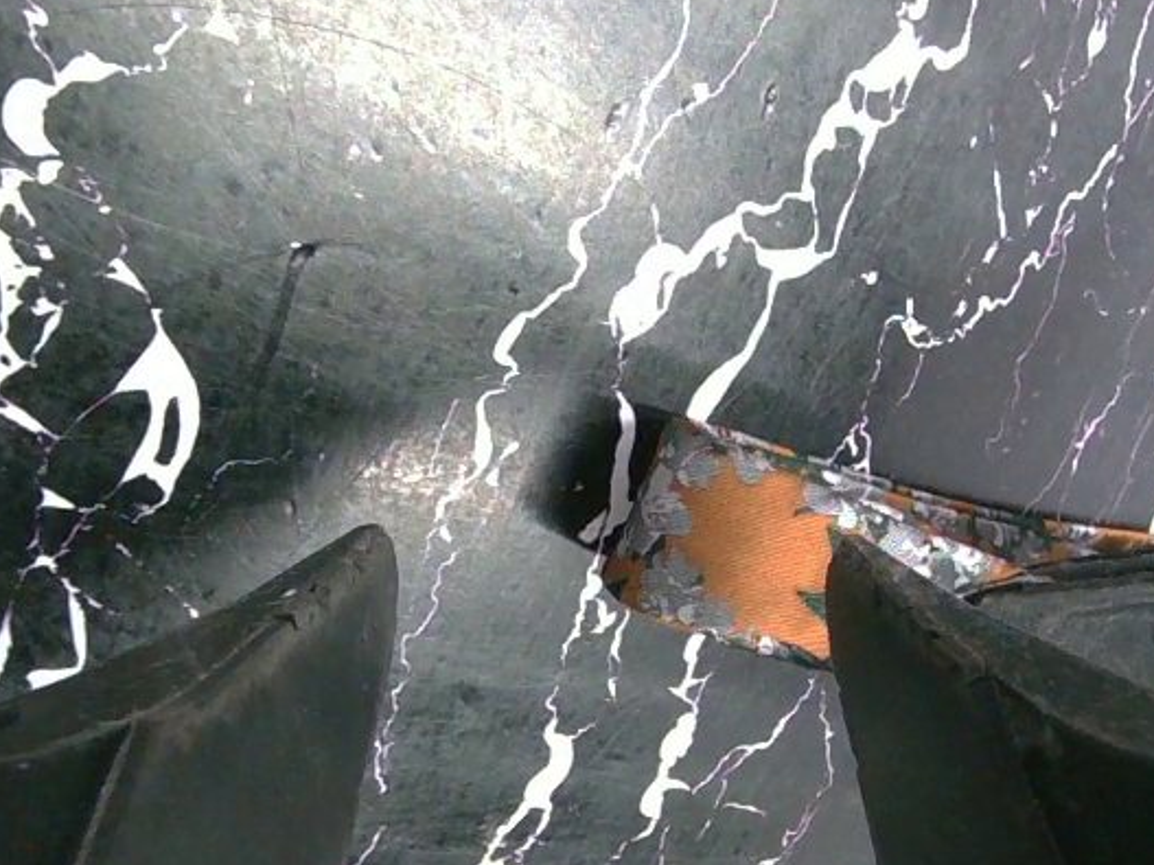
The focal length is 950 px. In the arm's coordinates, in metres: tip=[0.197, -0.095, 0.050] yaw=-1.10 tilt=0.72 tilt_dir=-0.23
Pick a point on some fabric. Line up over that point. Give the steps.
Fabric: at (745, 509)
Where the gripper would land: (507, 471)
Gap right in the picture ≈ 0.042 m
Gap up in the picture ≈ -0.009 m
Picture right, in the arm's axes = (cos(yaw), sin(yaw)) = (cos(-1.10), sin(-1.10)) = (0.454, -0.891)
Picture up, in the arm's axes = (-sin(yaw), cos(yaw)) = (0.891, 0.454)
Move = gap right · picture right + gap up · picture up = 0.042 · (0.454, -0.891) + (-0.009) · (0.891, 0.454) = (0.011, -0.042) m
New position = tip + move = (0.197, -0.095) + (0.011, -0.042) = (0.208, -0.137) m
Distance to move = √(0.011² + (-0.042)²) = 0.043 m
Lined up to begin with (within 0.02 m)? 0.043 ≥ 0.02, so no
